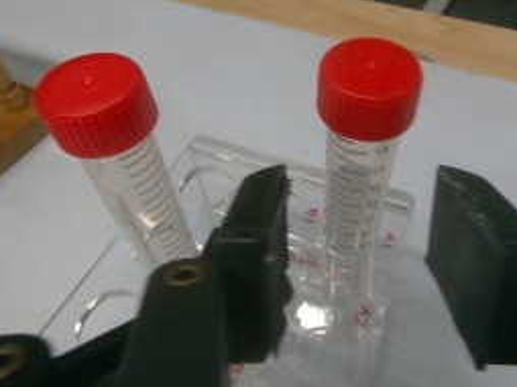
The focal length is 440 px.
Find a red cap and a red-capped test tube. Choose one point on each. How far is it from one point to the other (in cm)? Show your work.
Red cap: pixel (94, 96), depth ~ 8.3 cm
Red-capped test tube: pixel (369, 76), depth ~ 8.4 cm
Gap in the image plane ~ 5.2 cm
Depth gap = 8.4 - 8.3 = 0.1 cm
Total distance = sqrt(gap in the image plane**2 + depth gap**2) = sqrt(5.2**2 + 0.1**2) = 5.2 cm
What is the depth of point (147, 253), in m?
0.119
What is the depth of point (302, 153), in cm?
24.7
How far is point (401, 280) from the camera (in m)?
0.196
